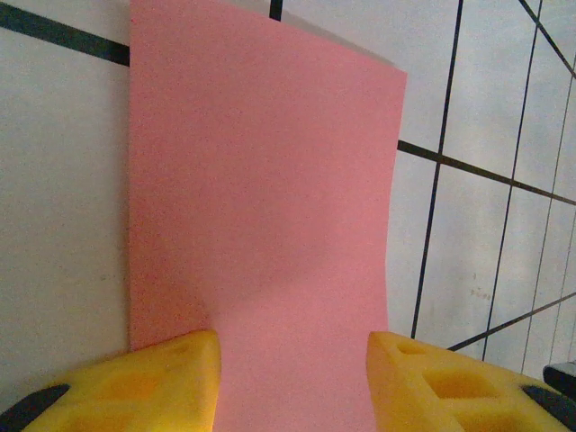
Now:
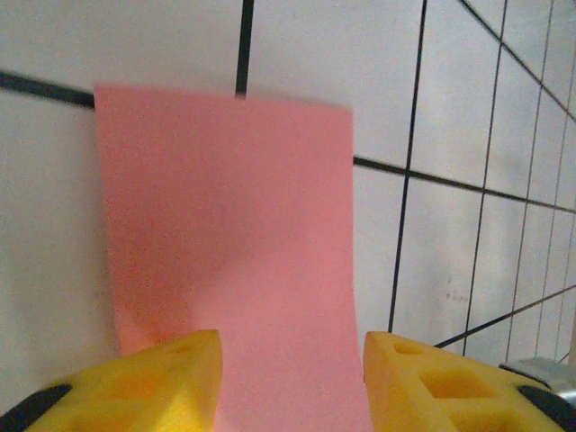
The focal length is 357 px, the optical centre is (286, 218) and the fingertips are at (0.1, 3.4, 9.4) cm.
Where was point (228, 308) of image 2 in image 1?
[247, 301]
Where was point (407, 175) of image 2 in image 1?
[438, 162]
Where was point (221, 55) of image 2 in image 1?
out of view
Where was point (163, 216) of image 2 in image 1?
[185, 189]
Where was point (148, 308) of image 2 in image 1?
[164, 297]
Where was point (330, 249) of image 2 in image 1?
[360, 238]
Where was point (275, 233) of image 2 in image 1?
[305, 215]
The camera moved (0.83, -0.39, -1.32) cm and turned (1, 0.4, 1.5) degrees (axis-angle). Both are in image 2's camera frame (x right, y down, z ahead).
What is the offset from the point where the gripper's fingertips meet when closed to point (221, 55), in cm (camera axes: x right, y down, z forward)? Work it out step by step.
In image 1: out of view, so can't triangulate
Depth ≈ 10.3 cm
Right of the camera = (x - centre x) · depth / focal length = (221 - 286) · 10.3 / 357 = -1.9 cm
Down from the camera = (y - centre y) · depth / focal length = (55 - 218) · 10.3 / 357 = -4.7 cm
Offset = (right, down, depth) - fingertips = (-1.9, -4.7, 10.3) - (0.1, 3.4, 9.4) = (-2.0, -8.1, 0.9) cm
Between the fingers? no
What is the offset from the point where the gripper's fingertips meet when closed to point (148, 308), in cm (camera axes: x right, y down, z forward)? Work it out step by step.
In image 1: (164, 297)
Lens distortion: small
With the camera's turn undone = (164, 297) rotated by (-1, -0.4, -1.5) degrees = (163, 307)
Disparity in x = 163 - 148 = 15 px
Pixels from centre = 163 - 286 = -123 px
Depth = (focal length · move right - pixels from centre · move ahead) / disparity = (357 · 0.83 - (-123) · (-1.32)) / 15 = (296.31 - 162.36) / 15 = 133.95 / 15 = 8.9 cm
Right of the camera = (x - centre x) · depth / focal length = (148 - 286) · 8.9 / 357 = -3.4 cm
Down from the camera = (y - centre y) · depth / focal length = (308 - 218) · 8.9 / 357 = 2.2 cm
Offset = (right, down, depth) - fingertips = (-3.4, 2.2, 8.9) - (0.1, 3.4, 9.4) = (-3.5, -1.2, -0.5) cm
Between the fingers? maybe
